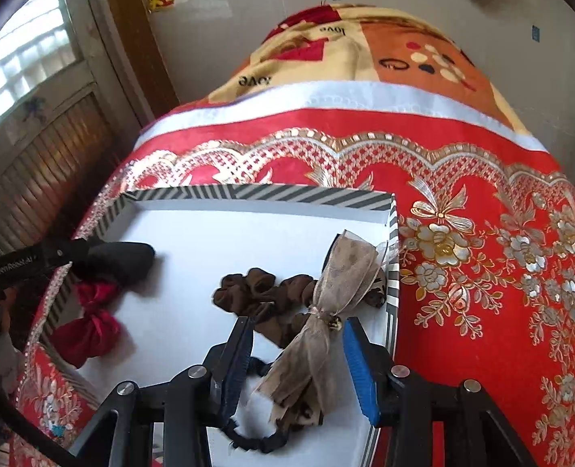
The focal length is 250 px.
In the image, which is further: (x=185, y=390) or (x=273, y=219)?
(x=273, y=219)

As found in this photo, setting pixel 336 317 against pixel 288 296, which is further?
pixel 288 296

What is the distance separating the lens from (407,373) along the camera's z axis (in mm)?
67

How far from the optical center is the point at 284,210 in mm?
233

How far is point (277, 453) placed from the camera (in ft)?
0.353

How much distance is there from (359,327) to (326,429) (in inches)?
3.09

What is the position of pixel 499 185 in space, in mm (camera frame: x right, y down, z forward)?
(240, -63, 204)

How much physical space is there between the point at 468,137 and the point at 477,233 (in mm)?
129

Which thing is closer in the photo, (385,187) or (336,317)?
(336,317)

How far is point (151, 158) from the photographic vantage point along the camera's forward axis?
0.340 m

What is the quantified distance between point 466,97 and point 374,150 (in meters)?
0.195

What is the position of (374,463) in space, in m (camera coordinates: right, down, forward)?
(0.052, 0.136, 0.094)

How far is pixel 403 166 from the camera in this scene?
24.0 cm

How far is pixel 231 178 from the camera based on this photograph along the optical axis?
0.895ft

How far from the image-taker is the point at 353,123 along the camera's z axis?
0.864ft

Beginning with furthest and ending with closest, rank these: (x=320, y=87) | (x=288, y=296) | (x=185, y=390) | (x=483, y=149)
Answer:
(x=320, y=87) → (x=483, y=149) → (x=288, y=296) → (x=185, y=390)

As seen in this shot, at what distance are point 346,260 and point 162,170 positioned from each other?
0.296 m

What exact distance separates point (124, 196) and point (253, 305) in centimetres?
25.3

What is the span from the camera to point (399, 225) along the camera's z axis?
0.690 ft

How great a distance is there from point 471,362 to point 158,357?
0.783 ft

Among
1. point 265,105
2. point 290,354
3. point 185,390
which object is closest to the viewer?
point 185,390

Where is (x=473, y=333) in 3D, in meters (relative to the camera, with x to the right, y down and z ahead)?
(0.137, 0.069, 0.135)

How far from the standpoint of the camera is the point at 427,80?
0.263 m
